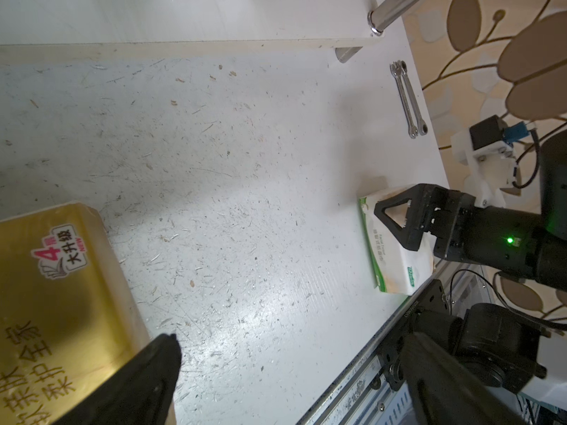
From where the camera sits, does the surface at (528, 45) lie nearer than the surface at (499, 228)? No.
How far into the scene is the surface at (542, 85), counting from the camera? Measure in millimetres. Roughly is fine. 397 millimeters.
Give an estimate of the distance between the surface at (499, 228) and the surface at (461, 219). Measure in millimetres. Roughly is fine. 30 millimeters.
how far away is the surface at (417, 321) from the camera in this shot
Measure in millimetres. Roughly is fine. 369 millimeters.
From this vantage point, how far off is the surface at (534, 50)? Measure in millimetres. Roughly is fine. 392 millimeters.
